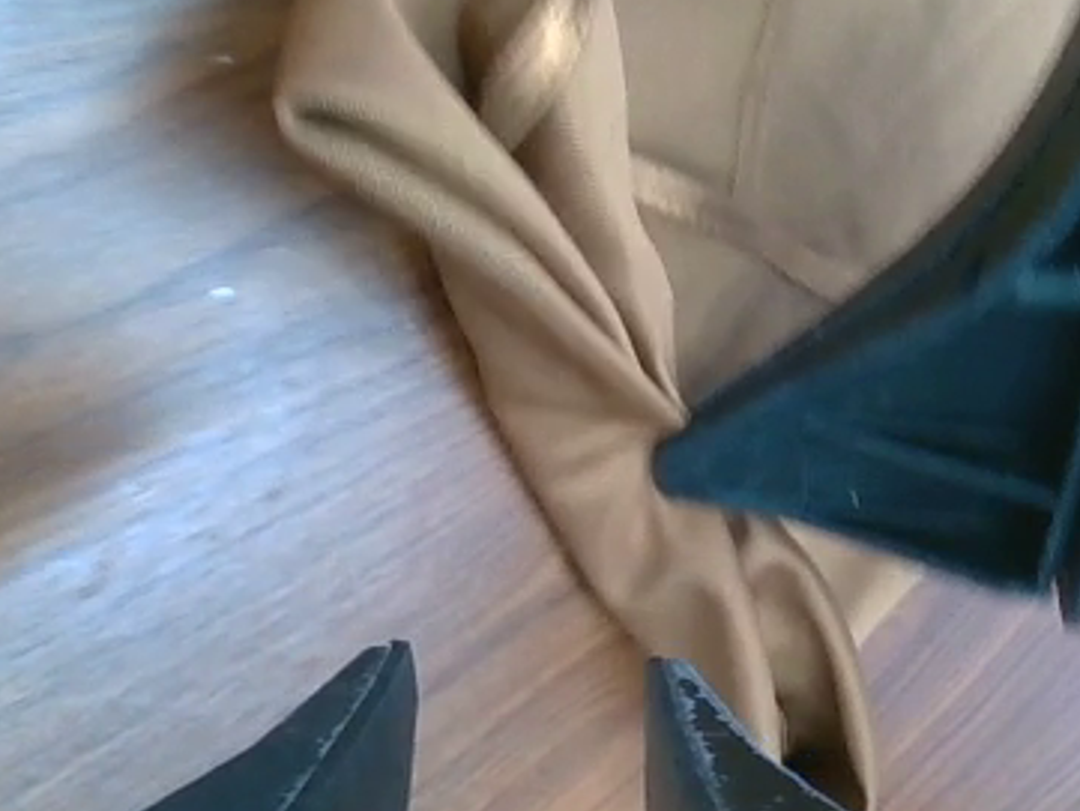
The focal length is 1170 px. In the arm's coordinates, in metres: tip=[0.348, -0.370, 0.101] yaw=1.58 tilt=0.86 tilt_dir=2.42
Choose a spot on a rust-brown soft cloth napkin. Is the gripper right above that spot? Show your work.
Rust-brown soft cloth napkin: at (668, 37)
Going straight down, the gripper lands at: (254, 535)
Offset right in the image ≈ 0.096 m
Offset up in the image ≈ 0.094 m
Image right, in the arm's axes = (cos(yaw), sin(yaw)) = (cos(1.58), sin(1.58)) = (-0.009, 1.000)
Image up, in the arm's axes = (-sin(yaw), cos(yaw)) = (-1.000, -0.009)
Move = offset right · image right + offset up · image up = 0.096 · (-0.009, 1.000) + 0.094 · (-1.000, -0.009) = (-0.095, 0.095) m
Goal = tip + move = (0.348, -0.370) + (-0.095, 0.095) = (0.253, -0.275) m
Distance to move = √((-0.095)² + 0.095²) = 0.134 m
Lined up (within 0.02 m)? 0.134 ≥ 0.02, so no
